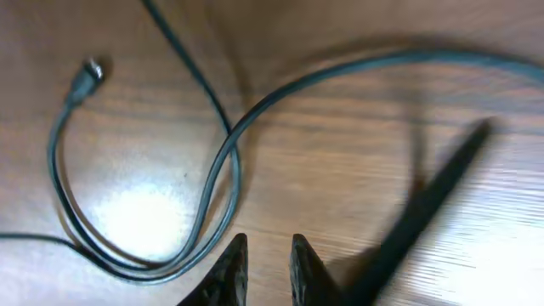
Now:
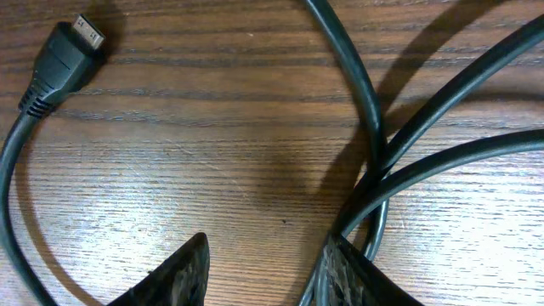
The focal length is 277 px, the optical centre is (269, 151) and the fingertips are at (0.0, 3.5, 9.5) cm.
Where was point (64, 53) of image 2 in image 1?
[84, 78]
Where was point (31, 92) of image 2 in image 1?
[69, 96]
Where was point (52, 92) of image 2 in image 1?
[79, 96]
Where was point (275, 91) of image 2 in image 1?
[178, 101]
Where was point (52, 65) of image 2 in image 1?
[78, 83]
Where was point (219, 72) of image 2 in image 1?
[154, 90]
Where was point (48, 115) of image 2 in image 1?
[76, 107]
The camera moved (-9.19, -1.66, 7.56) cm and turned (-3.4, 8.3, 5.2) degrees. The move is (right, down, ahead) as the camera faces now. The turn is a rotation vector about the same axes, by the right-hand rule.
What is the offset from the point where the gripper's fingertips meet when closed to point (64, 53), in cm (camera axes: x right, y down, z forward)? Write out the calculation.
In image 1: (84, 78)
Lens distortion: small
With the camera's turn undone = (84, 78) rotated by (3.4, -8.3, -5.2) degrees = (7, 72)
Disparity in x = 7 − 64 = -57 px
Pixels from centre = 7 − 269 = -262 px
Depth = (focal length × move right − pixels from centre × move ahead) / disparity = (277 × (-9.19) − (-262) × 7.56) / (-57) = (-2545.63 − (-1980.72)) / (-57) = -564.91 / (-57) = 9.9 cm
Right of the camera = (x − centre x) × depth / focal length = (64 − 269) × 9.9 / 277 = -7.3 cm
Down from the camera = (y − centre y) × depth / focal length = (53 − 151) × 9.9 / 277 = -3.5 cm
From the fingertips = (right, down, depth) − fingertips = (-7.3, -3.5, 9.9) − (0.0, 3.5, 9.5) = (-7.3, -7.0, 0.4) cm
Between the fingers? no
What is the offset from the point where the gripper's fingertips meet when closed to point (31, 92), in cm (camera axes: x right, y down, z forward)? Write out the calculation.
In image 1: (69, 96)
Lens distortion: small, but the parallax is too slight for a reliable depth
Estimated depth ≈ 10.2 cm
Right of the camera = (x − centre x) × depth / focal length = (31 − 269) × 10.2 / 277 = -8.8 cm
Down from the camera = (y − centre y) × depth / focal length = (92 − 151) × 10.2 / 277 = -2.2 cm
From the fingertips = (right, down, depth) − fingertips = (-8.8, -2.2, 10.2) − (0.0, 3.5, 9.5) = (-8.8, -5.7, 0.7) cm
Between the fingers? no
